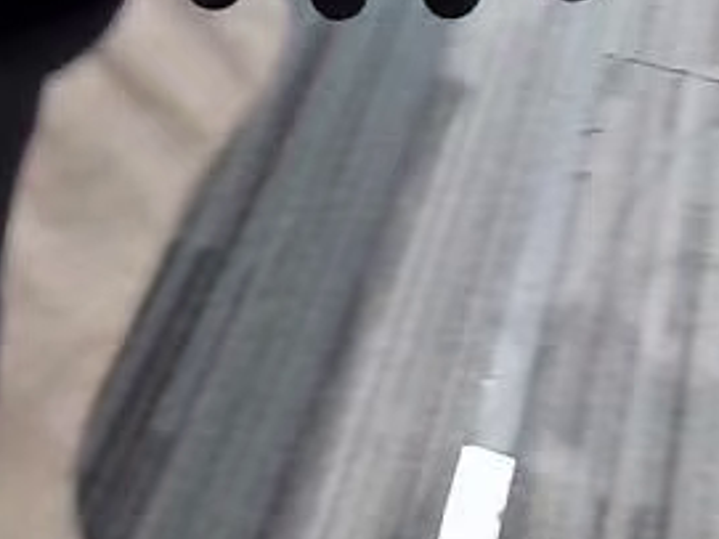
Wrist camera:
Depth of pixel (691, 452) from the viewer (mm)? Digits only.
555
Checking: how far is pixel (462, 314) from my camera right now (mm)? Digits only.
604
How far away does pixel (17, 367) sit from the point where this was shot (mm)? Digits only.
312
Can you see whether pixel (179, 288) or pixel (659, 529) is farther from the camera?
pixel (179, 288)
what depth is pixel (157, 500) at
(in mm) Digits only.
578
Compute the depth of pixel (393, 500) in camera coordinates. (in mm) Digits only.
563
